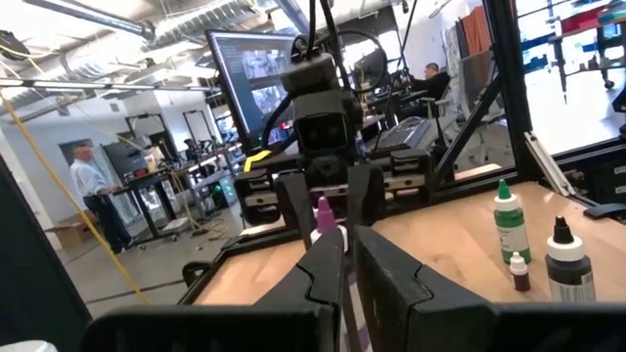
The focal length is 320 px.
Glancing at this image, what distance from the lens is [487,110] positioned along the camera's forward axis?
0.66m

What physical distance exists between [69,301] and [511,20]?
270.1cm

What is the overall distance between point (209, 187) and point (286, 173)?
4.82 meters

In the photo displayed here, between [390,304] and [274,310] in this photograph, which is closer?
[274,310]

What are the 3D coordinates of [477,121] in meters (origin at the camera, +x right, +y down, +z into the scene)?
(0.341, -0.121, 0.661)

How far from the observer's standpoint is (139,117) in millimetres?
4692

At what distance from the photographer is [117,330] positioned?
36 mm

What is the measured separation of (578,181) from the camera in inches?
25.79

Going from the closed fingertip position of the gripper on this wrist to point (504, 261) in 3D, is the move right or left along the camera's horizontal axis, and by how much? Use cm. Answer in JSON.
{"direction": "right", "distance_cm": 25.6}

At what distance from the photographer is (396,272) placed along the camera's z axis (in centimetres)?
7.2

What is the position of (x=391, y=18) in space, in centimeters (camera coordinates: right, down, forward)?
(115.7, -244.9, 477.8)

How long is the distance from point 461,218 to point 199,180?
4525 mm

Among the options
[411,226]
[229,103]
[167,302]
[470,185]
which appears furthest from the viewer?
[167,302]

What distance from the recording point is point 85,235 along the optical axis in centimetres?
489.9

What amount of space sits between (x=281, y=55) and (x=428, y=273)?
1.60m

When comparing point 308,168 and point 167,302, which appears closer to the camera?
point 308,168

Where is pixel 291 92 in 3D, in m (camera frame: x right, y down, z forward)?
(-0.024, -0.091, 0.330)

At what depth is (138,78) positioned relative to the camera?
486.1 centimetres

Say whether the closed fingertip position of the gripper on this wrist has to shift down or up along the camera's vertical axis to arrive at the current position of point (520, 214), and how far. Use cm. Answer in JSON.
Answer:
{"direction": "down", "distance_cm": 2.7}

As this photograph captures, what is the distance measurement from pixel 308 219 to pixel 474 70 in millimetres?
3335

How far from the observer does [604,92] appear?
3.45 meters

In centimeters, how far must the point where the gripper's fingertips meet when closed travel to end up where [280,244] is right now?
68.4

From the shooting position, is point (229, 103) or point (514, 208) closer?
point (514, 208)

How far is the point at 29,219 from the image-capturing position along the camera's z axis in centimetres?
193.7

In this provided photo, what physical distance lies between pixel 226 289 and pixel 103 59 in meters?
4.65

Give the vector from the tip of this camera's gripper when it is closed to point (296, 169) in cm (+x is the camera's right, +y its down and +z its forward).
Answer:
(-2.8, -2.8, 19.1)

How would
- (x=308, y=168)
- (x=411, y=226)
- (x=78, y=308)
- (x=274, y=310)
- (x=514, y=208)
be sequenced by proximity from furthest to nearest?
(x=78, y=308) > (x=411, y=226) > (x=514, y=208) > (x=308, y=168) > (x=274, y=310)
